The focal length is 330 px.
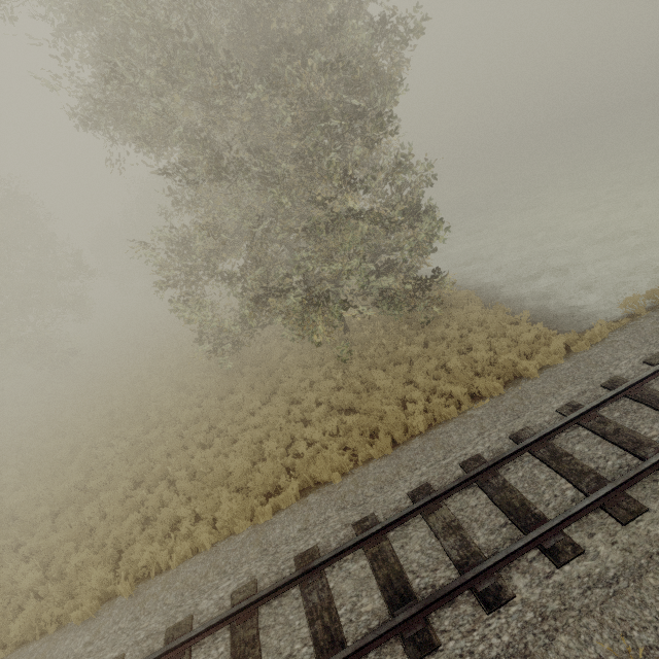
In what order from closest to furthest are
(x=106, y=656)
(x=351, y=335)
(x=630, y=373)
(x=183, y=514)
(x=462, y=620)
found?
(x=462, y=620) → (x=106, y=656) → (x=630, y=373) → (x=183, y=514) → (x=351, y=335)

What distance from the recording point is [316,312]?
36.1ft

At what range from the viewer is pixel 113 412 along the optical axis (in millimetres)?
18188

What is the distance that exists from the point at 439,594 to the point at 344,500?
9.76 feet

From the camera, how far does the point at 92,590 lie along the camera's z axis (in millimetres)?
8227

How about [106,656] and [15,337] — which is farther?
[15,337]

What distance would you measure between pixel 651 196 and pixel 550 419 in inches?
928

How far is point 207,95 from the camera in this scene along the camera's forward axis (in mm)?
8984

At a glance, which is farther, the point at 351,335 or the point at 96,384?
the point at 96,384

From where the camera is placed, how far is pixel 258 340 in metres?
19.8

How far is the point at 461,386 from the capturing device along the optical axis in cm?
1041

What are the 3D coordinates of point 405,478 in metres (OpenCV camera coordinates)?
(1.83, 3.59, 7.96)

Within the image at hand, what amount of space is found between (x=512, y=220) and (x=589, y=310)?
16.4 meters

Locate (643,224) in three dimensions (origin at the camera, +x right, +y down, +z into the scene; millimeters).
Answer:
(17158, -5719, 18031)

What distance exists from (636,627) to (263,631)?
5.87 meters

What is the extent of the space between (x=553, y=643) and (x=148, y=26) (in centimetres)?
1456

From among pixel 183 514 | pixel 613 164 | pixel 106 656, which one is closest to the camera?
pixel 106 656

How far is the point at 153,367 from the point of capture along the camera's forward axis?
22578mm

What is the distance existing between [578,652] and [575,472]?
9.67 feet

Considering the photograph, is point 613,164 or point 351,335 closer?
point 351,335

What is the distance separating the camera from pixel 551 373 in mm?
9492

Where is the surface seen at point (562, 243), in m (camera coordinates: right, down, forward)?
(13.51, -4.98, 19.09)

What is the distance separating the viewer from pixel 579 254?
17.1m
